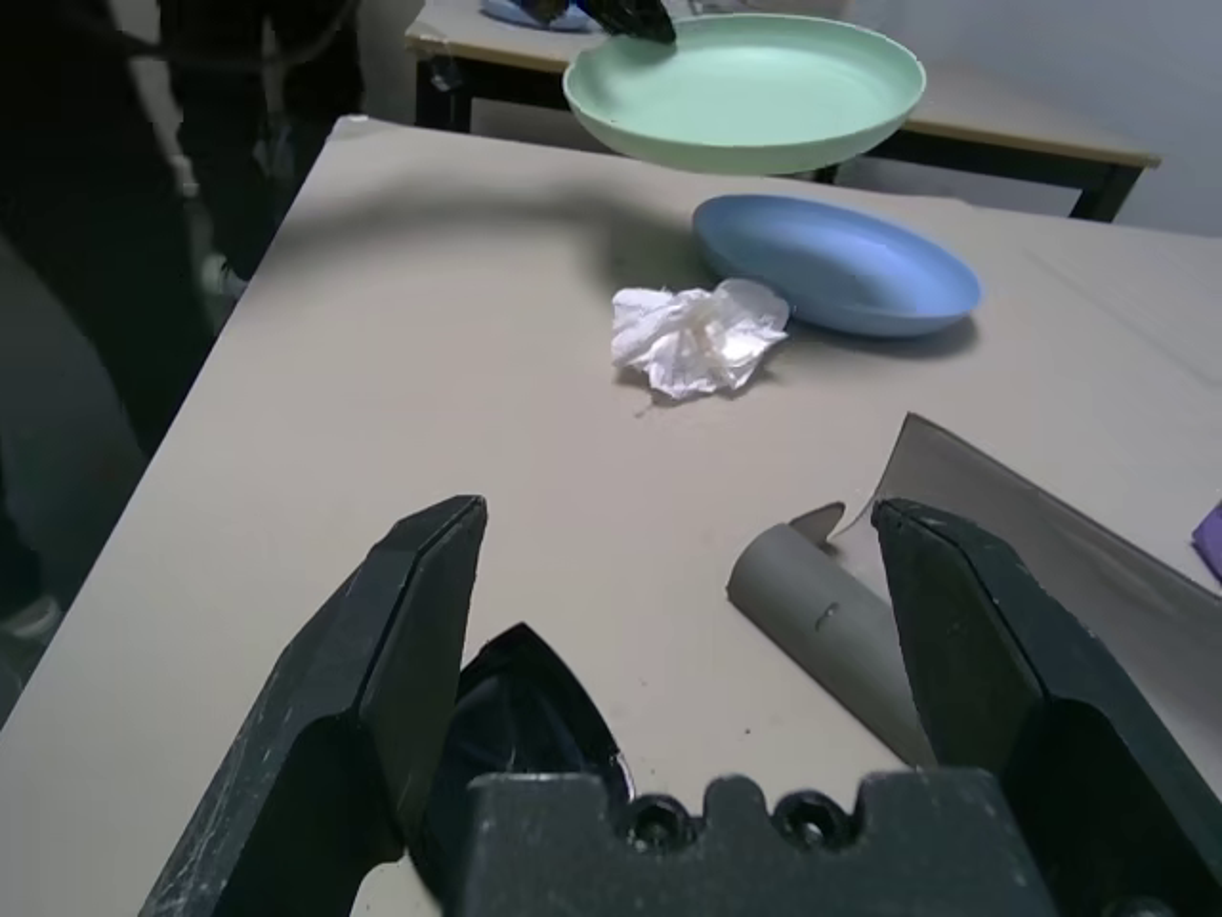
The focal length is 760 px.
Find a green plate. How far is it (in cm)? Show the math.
Location: (753, 94)
Edge pixels: (563, 86), (916, 101)
Size in pixels = √((916 − 563)² + (101 − 86)²) = 353 px
Actual size ≈ 18.2 cm
Depth = focal length × actual size / size in pixels = 760 × 18.2 / 353 = 39.2 cm
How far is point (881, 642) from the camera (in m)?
0.222
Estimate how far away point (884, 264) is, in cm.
54.5
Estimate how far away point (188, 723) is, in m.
0.183
